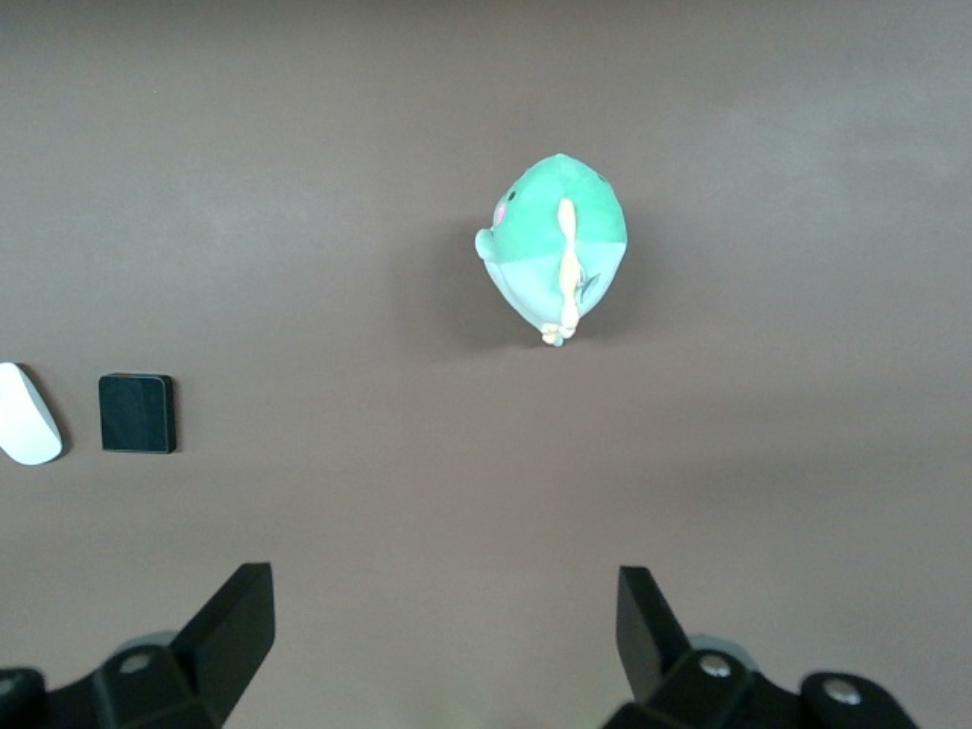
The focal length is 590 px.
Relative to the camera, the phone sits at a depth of 61.9 cm.
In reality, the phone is 7.7 cm wide.
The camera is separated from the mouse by 62.8 cm.
